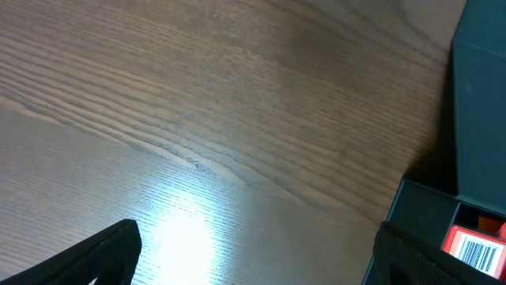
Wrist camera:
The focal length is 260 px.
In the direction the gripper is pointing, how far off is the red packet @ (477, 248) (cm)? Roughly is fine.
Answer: 9
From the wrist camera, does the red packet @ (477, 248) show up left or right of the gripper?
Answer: right
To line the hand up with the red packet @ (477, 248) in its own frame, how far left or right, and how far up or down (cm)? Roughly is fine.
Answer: right 20; down 12
